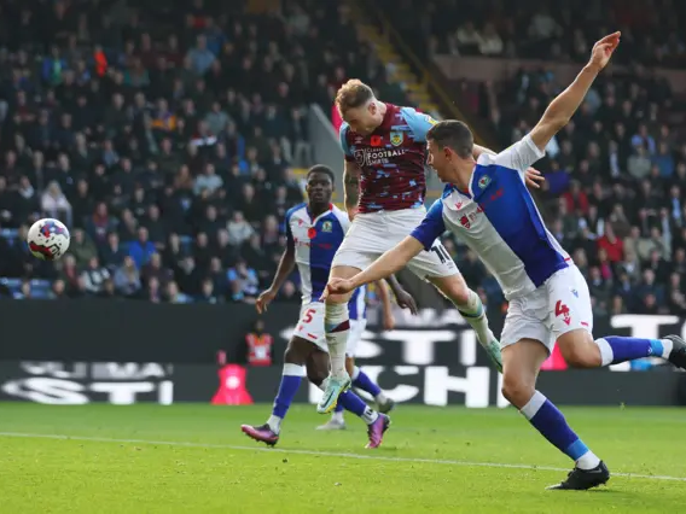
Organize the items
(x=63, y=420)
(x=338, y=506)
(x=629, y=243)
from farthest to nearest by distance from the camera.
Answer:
(x=629, y=243), (x=63, y=420), (x=338, y=506)

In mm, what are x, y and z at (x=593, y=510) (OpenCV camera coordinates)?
(1227, 1245, 7102)

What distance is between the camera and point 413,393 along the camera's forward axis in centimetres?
2004

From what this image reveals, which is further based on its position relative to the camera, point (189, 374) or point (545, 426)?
point (189, 374)

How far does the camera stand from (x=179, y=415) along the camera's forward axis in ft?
54.3

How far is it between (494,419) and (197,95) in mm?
9852

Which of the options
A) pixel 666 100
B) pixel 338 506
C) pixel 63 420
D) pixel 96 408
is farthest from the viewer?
pixel 666 100

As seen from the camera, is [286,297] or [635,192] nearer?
[286,297]

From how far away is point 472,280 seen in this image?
22.6 m

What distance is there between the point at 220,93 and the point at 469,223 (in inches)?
693

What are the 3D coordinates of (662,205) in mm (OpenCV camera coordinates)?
(5875, -944, 26669)

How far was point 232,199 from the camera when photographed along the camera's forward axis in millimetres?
22760

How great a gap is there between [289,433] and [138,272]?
7804 millimetres

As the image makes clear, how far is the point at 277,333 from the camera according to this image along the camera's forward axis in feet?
66.7

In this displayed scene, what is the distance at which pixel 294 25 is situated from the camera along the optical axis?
28.5m

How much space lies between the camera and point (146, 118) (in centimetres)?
2357

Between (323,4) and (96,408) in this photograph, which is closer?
(96,408)

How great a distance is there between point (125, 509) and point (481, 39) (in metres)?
24.8

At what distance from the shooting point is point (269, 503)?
724cm

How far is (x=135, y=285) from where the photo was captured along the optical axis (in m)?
20.4

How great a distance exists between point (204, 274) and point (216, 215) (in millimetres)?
1353

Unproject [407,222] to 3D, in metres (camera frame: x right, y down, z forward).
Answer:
(0.47, -0.25, 10.52)

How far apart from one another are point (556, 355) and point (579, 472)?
42.9ft
